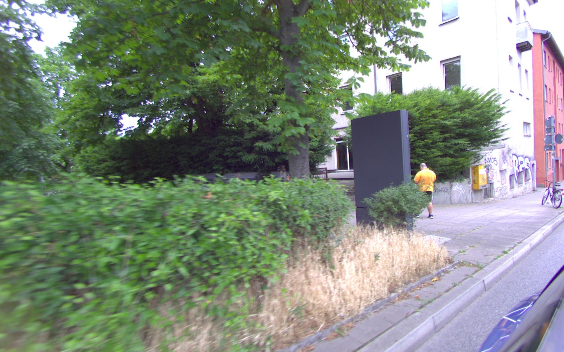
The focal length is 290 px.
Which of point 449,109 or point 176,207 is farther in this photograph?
point 176,207

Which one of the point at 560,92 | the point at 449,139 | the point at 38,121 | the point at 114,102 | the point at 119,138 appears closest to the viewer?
the point at 114,102

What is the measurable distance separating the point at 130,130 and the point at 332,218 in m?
7.40

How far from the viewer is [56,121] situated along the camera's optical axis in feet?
35.0

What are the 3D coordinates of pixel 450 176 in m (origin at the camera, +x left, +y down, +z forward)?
(-7.35, 0.15, 12.44)

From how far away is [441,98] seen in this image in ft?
37.1

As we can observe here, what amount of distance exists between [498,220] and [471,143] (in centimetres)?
543

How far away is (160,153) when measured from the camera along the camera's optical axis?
39.0 ft

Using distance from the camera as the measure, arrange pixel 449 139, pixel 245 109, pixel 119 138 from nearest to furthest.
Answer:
pixel 245 109
pixel 449 139
pixel 119 138

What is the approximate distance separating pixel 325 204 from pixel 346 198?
8185mm

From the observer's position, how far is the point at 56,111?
392 inches

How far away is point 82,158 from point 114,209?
3751 mm

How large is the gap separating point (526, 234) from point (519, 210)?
15.4ft

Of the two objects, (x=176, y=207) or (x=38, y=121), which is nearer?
(x=176, y=207)

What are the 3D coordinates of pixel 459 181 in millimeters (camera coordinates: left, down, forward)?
(-7715, 373, 12408)

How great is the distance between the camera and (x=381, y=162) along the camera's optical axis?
6.06 meters

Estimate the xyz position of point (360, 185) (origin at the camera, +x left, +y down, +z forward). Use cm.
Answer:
(-185, 28, 656)

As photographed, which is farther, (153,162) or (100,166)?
(100,166)

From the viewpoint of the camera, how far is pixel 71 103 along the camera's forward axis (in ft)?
32.7

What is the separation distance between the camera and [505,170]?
1439 centimetres

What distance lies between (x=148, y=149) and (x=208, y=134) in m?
2.61

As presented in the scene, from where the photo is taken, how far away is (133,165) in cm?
1274

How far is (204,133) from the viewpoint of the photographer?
12.4m
